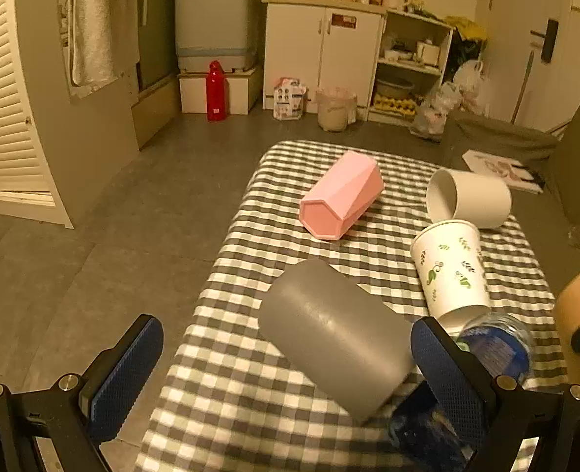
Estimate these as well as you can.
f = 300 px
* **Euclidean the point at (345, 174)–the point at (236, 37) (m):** 1.66
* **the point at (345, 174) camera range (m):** 0.30
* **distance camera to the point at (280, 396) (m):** 0.19
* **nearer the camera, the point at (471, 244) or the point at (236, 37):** point at (471, 244)
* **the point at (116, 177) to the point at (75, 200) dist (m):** 0.31
